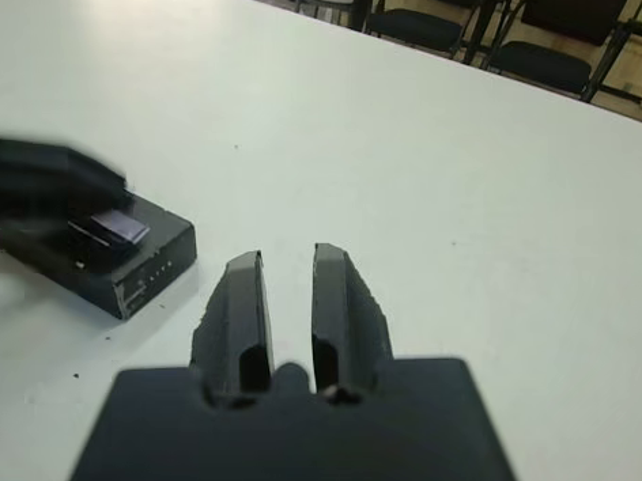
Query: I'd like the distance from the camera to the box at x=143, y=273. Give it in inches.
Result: 7.6 in.
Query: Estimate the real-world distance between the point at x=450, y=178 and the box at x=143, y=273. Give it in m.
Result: 0.261 m.
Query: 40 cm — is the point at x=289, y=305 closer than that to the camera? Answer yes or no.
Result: Yes.
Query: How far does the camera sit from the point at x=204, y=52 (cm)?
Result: 48.9 cm.
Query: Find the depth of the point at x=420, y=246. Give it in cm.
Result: 27.4 cm.
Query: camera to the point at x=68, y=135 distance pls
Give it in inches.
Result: 12.1 in.
